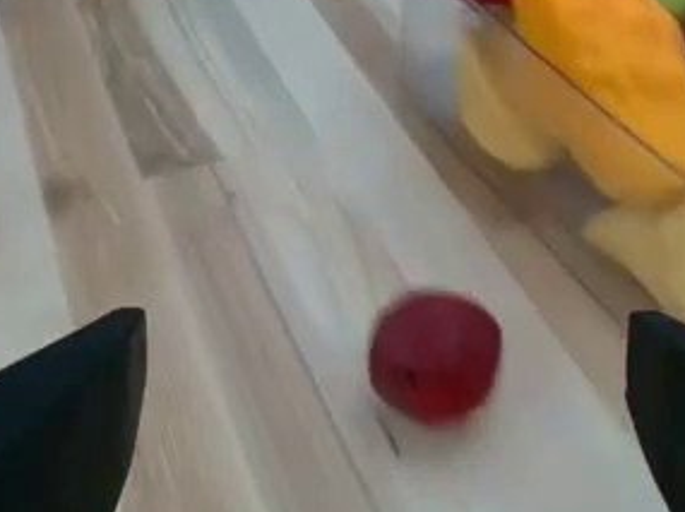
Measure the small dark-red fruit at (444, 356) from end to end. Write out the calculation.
Physical size: about 4.4 cm
Endpoints: (368, 356), (501, 356)
Apparent size = 501 - 368 = 133 px
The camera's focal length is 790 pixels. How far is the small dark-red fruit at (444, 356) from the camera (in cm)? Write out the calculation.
Distance from the camera = focal length * physical size / apparent size = 790 * 4.4 / 133 = 26.1 cm
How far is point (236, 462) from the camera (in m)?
0.27
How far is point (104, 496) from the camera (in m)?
0.09
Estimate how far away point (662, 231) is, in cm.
28.4
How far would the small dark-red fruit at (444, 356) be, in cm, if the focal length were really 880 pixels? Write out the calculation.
Distance from the camera = focal length * physical size / apparent size = 880 * 4.4 / 133 = 29.1 cm
